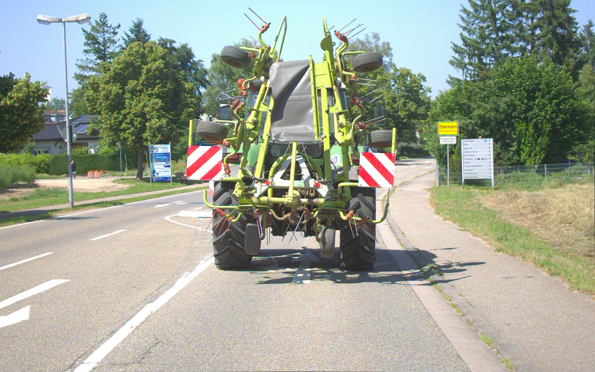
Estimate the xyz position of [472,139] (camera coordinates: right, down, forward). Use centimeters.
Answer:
(793, -191, 4759)

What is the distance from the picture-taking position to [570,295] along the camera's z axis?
11839 millimetres

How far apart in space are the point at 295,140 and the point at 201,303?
2.17 metres

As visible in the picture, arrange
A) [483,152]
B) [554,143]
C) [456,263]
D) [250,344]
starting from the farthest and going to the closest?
[554,143]
[483,152]
[456,263]
[250,344]

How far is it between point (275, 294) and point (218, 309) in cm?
133

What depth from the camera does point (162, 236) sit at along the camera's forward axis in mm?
22034

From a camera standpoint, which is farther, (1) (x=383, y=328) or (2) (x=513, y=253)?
(2) (x=513, y=253)

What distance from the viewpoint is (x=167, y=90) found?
72.3 m

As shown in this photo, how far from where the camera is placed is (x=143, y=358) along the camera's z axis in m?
8.48

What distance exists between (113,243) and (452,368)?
12.9 meters

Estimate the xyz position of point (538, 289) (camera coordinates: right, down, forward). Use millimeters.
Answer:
(2855, 1246, 12463)

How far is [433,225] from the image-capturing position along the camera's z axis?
25003 millimetres

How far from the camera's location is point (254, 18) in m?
13.4

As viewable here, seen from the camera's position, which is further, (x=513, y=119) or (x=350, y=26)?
(x=513, y=119)

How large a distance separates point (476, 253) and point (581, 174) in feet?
114

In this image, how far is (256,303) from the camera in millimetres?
11769

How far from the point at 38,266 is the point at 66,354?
7.68 m

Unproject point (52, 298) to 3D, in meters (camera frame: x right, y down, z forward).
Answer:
(-2.77, 1.32, 12.12)

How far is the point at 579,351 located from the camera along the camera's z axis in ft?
27.8

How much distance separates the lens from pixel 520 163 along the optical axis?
5382 centimetres

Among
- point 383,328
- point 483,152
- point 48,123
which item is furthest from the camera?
point 483,152

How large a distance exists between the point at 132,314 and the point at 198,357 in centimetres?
252

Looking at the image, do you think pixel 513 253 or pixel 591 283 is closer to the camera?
pixel 591 283
